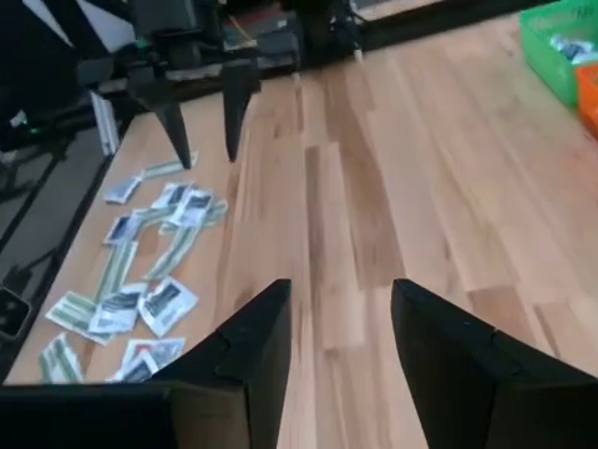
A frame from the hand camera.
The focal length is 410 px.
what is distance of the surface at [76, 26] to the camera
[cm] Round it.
62 cm
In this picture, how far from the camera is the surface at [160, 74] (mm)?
335 mm
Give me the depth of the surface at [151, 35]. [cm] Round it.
30 cm
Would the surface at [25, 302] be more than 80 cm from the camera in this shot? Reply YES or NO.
NO
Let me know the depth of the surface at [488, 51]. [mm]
556 mm
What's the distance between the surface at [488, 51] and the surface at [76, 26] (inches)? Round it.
24 in
